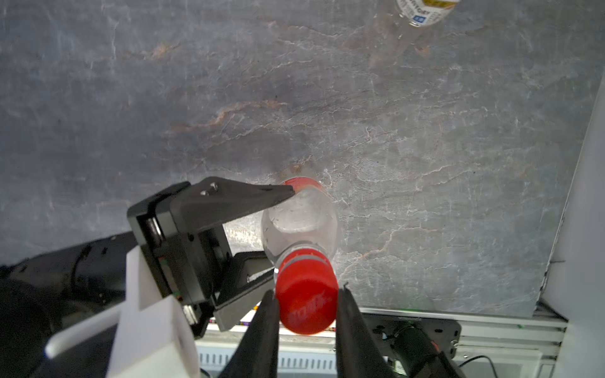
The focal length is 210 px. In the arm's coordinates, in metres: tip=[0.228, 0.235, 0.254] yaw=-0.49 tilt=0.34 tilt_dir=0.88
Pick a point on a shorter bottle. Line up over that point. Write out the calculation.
Shorter bottle: at (301, 257)
Where the gripper would land: (305, 304)
Error right in the picture ≈ -0.002 m
Error up in the picture ≈ 0.018 m
Picture right, in the arm's axes = (cos(yaw), sin(yaw)) = (cos(-0.49), sin(-0.49)) = (0.882, -0.471)
Picture up, in the arm's axes = (-sin(yaw), cos(yaw)) = (0.471, 0.882)
Move = error right × picture right + error up × picture up = -0.002 × (0.882, -0.471) + 0.018 × (0.471, 0.882) = (0.007, 0.017) m
Target = tip + move = (0.228, 0.235) + (0.007, 0.017) = (0.235, 0.252) m
Length of the move = √(0.007² + 0.017²) = 0.018 m
Lined up already (within 0.02 m)? 0.018 < 0.02, so yes
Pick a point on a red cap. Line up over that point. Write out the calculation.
Red cap: at (307, 282)
Where the gripper would land: (305, 304)
Error right in the picture ≈ 0.001 m
Error up in the picture ≈ 0.014 m
Picture right, in the arm's axes = (cos(yaw), sin(yaw)) = (cos(-0.49), sin(-0.49)) = (0.882, -0.471)
Picture up, in the arm's axes = (-sin(yaw), cos(yaw)) = (0.471, 0.882)
Move = error right × picture right + error up × picture up = 0.001 × (0.882, -0.471) + 0.014 × (0.471, 0.882) = (0.007, 0.012) m
Target = tip + move = (0.228, 0.235) + (0.007, 0.012) = (0.235, 0.247) m
Length of the move = √(0.007² + 0.012²) = 0.014 m
Lined up already (within 0.02 m)? 0.014 < 0.02, so yes
